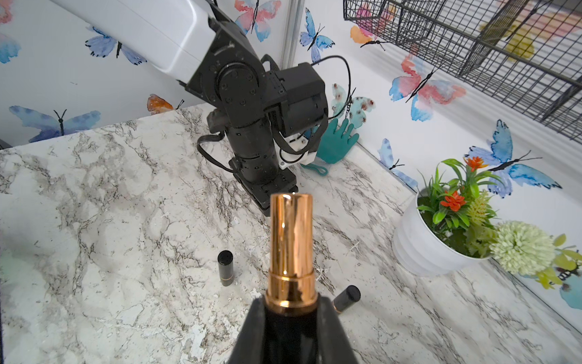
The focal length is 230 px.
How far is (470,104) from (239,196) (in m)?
0.486

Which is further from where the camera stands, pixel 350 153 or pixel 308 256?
pixel 350 153

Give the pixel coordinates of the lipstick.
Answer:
(291,234)

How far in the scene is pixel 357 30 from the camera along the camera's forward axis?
0.576 metres

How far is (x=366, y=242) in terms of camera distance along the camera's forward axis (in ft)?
1.465

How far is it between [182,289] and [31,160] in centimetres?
37.9

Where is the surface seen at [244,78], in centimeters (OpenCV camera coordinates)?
(-3.7, -7.7, 18.1)

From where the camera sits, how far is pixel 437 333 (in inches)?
14.39

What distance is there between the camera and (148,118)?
1.765 ft

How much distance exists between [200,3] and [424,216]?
414 millimetres

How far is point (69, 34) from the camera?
1.411 feet

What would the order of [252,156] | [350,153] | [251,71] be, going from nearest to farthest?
[251,71], [252,156], [350,153]

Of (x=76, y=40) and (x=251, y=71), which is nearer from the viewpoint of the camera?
(x=251, y=71)

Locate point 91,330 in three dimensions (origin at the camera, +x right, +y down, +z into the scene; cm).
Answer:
(-25.2, 17.5, 27.9)

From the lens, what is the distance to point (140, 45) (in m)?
0.147

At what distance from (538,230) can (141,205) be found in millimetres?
587

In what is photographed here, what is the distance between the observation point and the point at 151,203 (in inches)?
15.87

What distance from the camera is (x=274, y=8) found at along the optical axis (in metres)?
0.649
